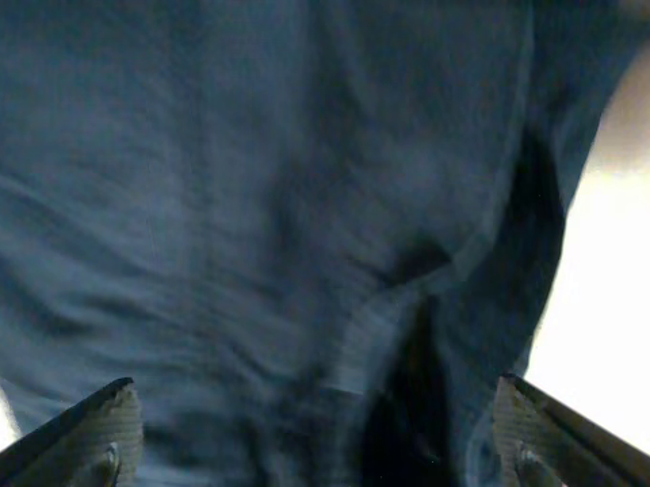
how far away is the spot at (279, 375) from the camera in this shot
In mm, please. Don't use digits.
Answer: Two hundred forty-two millimetres.
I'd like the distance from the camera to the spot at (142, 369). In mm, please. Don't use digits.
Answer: Two hundred thirty-seven millimetres.
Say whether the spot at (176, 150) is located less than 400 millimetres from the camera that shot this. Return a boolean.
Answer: True
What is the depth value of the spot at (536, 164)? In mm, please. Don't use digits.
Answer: Two hundred millimetres.
